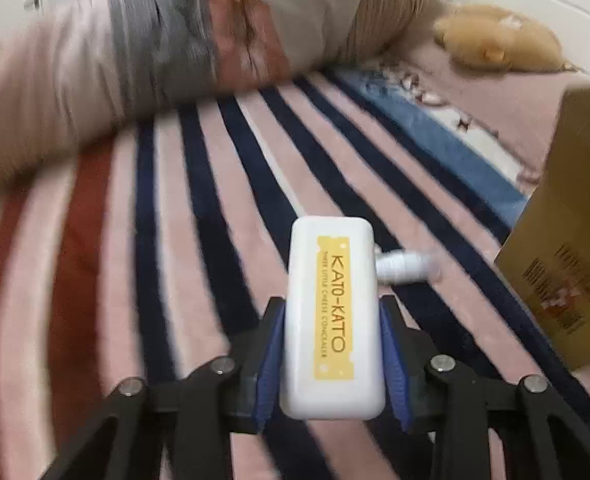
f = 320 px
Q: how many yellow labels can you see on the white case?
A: there's one yellow label on it.
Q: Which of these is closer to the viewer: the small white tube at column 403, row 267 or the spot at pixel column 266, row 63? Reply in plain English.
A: Looking at the small white tube at column 403, row 267 and the spot at pixel column 266, row 63, the camera sits closer to the small white tube at column 403, row 267.
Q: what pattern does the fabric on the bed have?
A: it has stripes, mostly dark navy and pale pink.
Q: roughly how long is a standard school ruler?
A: about 30 cm
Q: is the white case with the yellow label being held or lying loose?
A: it's being held between the gripper's fingers.
